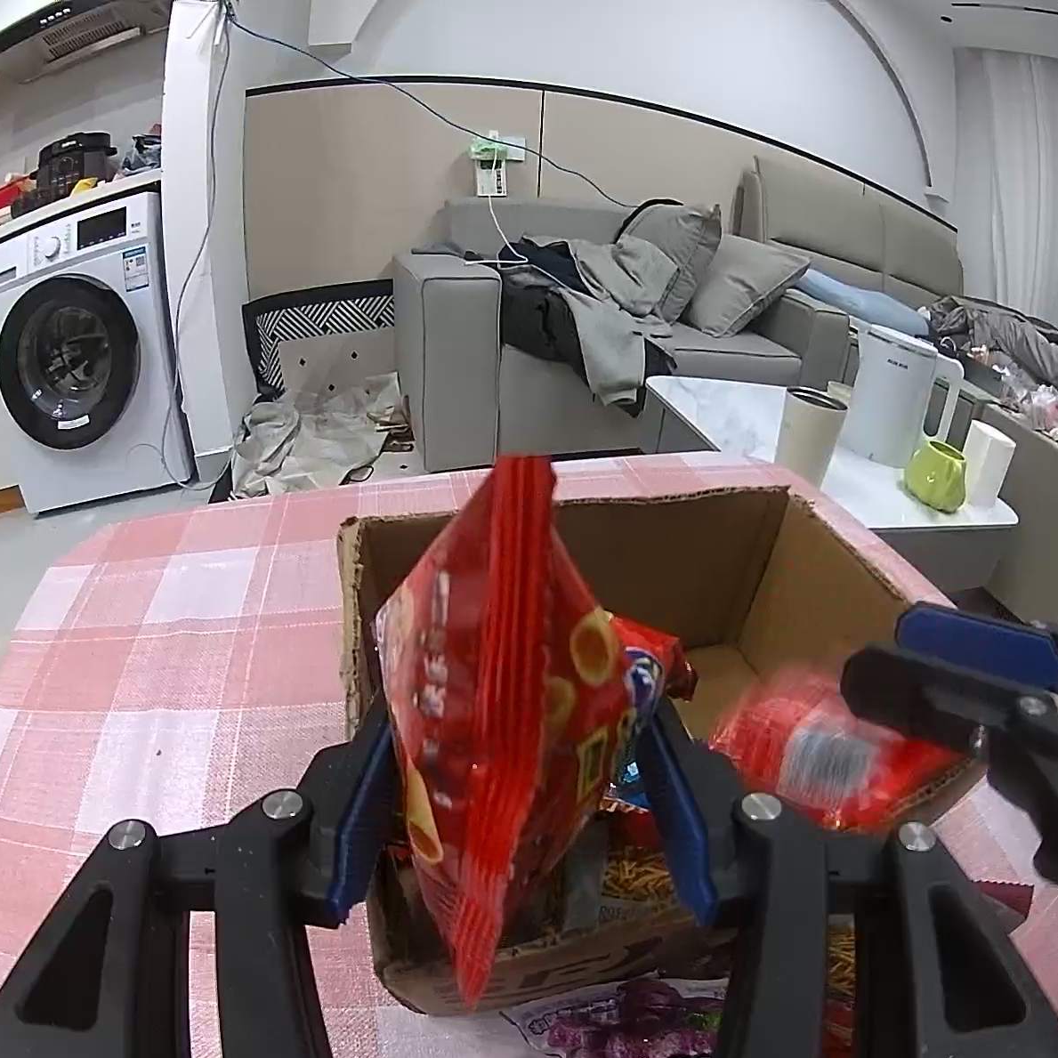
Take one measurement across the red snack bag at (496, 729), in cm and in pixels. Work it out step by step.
True size ≈ 3.9 cm
Opposite edges: (397, 745), (631, 708)
Size in pixels = √((631 - 397)² + (745 - 708)²) = 237 px
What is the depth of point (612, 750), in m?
0.09
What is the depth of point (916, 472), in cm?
79.3
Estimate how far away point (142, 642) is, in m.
0.31
